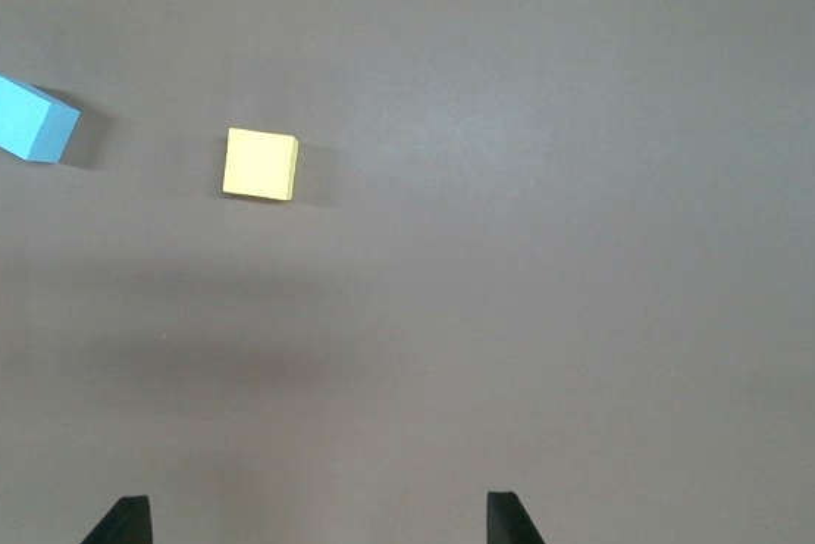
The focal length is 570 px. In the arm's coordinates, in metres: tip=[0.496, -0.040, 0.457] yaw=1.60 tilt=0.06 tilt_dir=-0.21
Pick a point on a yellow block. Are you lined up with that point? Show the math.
Yellow block: at (260, 158)
Spot straight below the gripper: (348, 279)
Error right in the picture ≈ -0.080 m
Error up in the picture ≈ 0.125 m
Picture right, in the arm's axes = (cos(yaw), sin(yaw)) = (cos(1.60), sin(1.60)) = (-0.029, 1.000)
Picture up, in the arm's axes = (-sin(yaw), cos(yaw)) = (-1.000, -0.029)
Move = error right × picture right + error up × picture up = -0.080 × (-0.029, 1.000) + 0.125 × (-1.000, -0.029) = (-0.123, -0.084) m
Target = tip + move = (0.496, -0.040) + (-0.123, -0.084) = (0.373, -0.124) m
Length of the move = √((-0.123)² + (-0.084)²) = 0.149 m
Lined up (within 0.02 m)? 0.149 ≥ 0.02, so no
